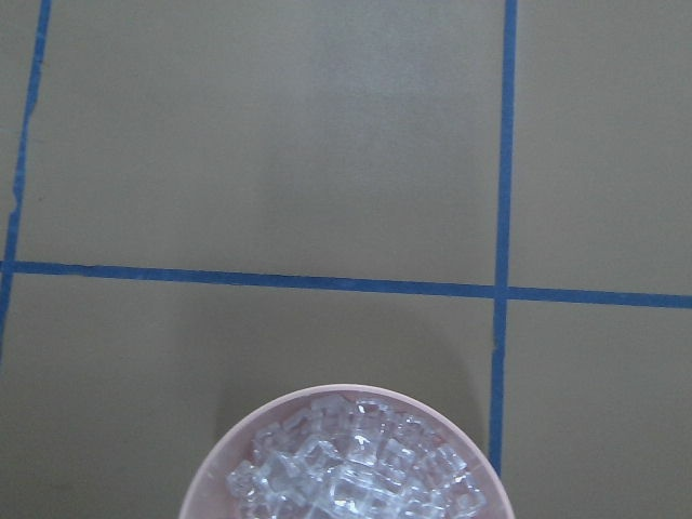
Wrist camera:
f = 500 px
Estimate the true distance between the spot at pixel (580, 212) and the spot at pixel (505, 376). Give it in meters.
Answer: 0.144 metres
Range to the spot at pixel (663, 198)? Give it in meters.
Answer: 0.398 metres
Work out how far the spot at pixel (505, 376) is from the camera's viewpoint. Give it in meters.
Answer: 0.390 metres
